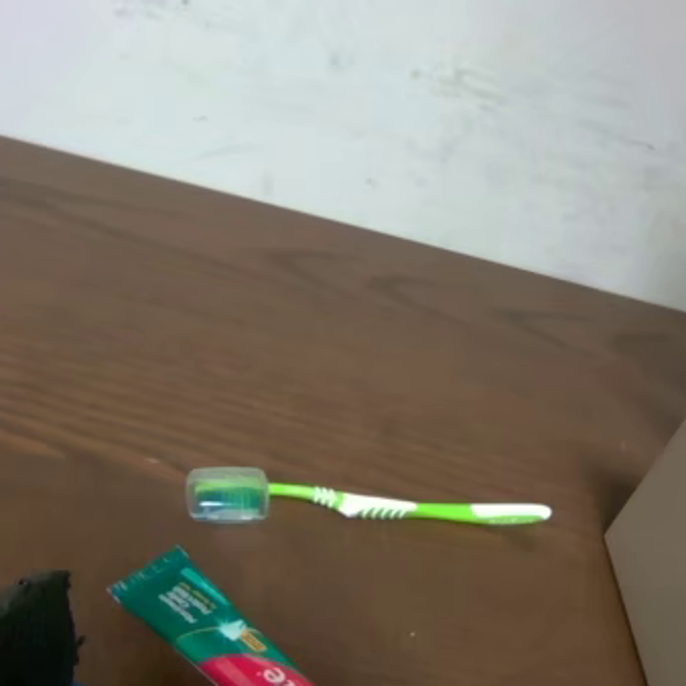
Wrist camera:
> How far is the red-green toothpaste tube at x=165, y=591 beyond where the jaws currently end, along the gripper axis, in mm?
Around 122 millimetres to go.
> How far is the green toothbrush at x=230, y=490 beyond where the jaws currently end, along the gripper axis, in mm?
Around 180 millimetres to go.
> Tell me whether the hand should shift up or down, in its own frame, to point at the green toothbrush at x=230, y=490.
In the gripper frame, pointing straight at the green toothbrush at x=230, y=490 requires the gripper to move down.
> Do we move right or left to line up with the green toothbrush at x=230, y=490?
From what I can see, left.
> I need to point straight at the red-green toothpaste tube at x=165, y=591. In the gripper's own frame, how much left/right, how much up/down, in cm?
Move 8.3 centimetres to the left and 12.0 centimetres down.
